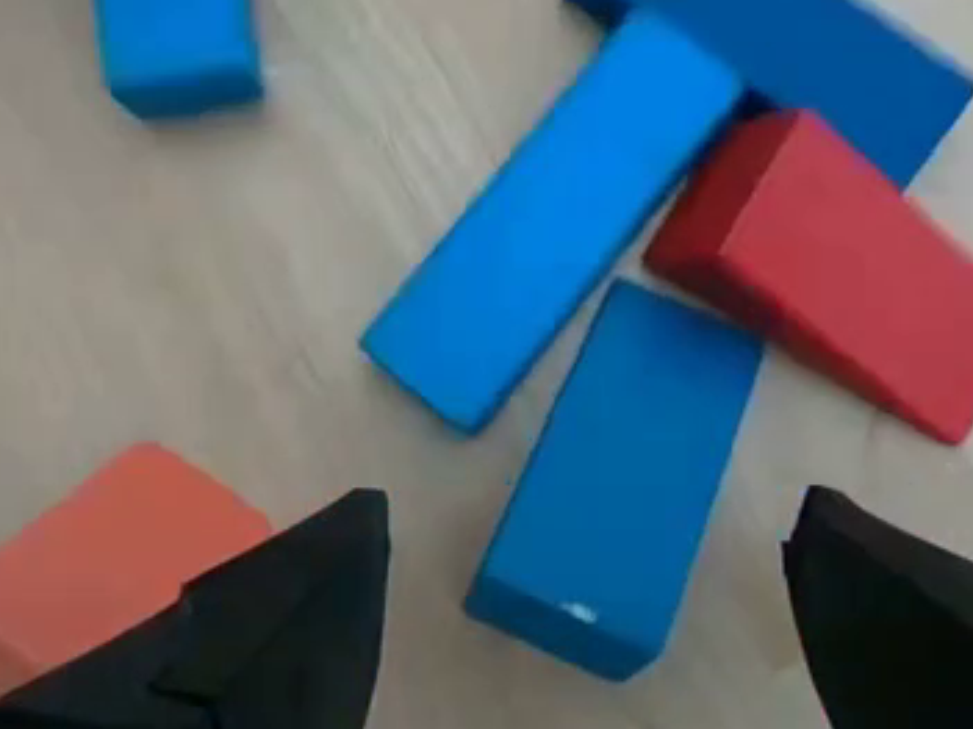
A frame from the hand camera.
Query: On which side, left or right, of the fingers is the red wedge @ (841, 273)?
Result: Right
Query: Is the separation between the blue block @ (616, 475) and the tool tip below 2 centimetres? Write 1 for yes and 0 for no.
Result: 0
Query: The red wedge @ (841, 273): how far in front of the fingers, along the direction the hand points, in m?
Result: About 0.04 metres
